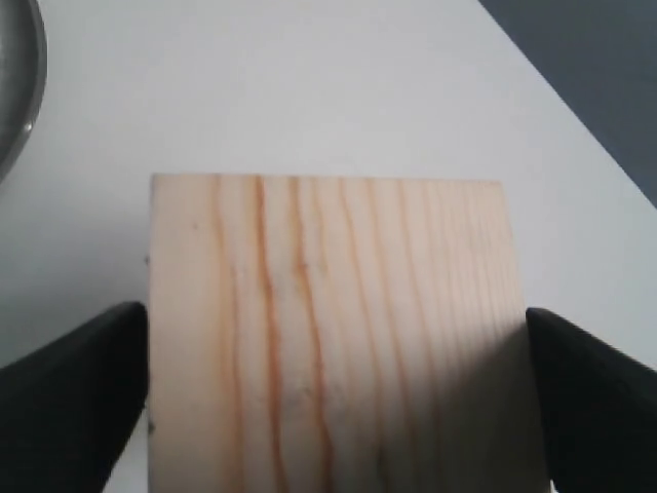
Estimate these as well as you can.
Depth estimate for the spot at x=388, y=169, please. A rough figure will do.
About 31 cm
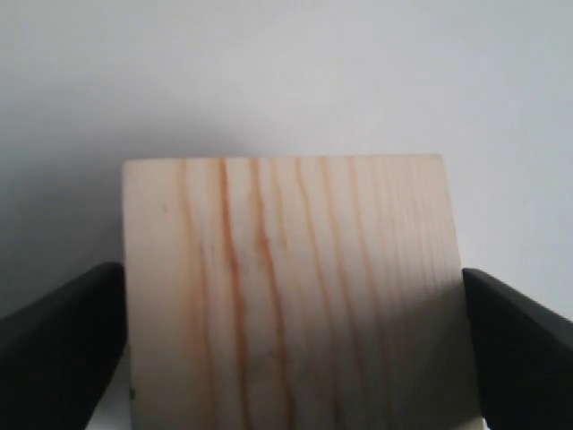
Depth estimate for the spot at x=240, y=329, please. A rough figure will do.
About 9 cm
